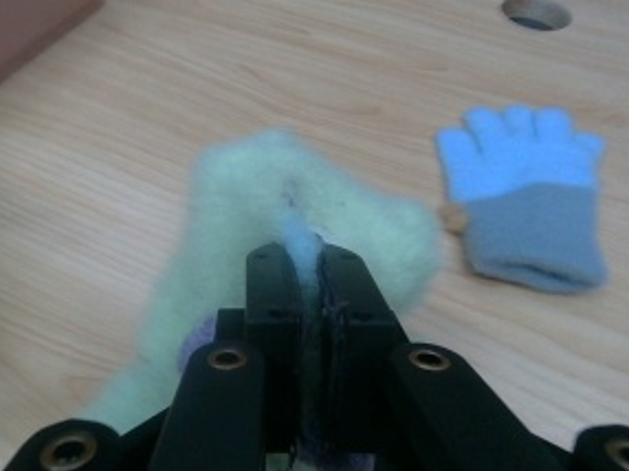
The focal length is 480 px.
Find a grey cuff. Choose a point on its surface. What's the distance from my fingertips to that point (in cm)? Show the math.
Where the fingertips would meet: at (290, 291), depth ≈ 11.2 cm
Grey cuff: at (533, 247), depth ≈ 21.3 cm
Ahead = object depth - fingertip depth = 21.3 - 11.2 = 10.1 cm
Right of the fingertips ≈ 11.7 cm
Down from the fingertips ≈ -1.4 cm
Total distance = √(ahead² + right² + down²) = √(10.1² + 11.7² + (-1.4)²) = 15.5 cm
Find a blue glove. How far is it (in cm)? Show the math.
Pixel: (520, 161)
Opposite edges: (452, 200), (598, 198)
Span in pixels = √((598 - 452)² + (200 - 198)²) = 146 px
Real span ≈ 7.1 cm
Distance = focal length · real span / span in pixels = 480 · 7.1 / 146 = 23.3 cm
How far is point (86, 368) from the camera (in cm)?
20.1
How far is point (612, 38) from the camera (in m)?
0.344
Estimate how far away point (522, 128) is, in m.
0.275
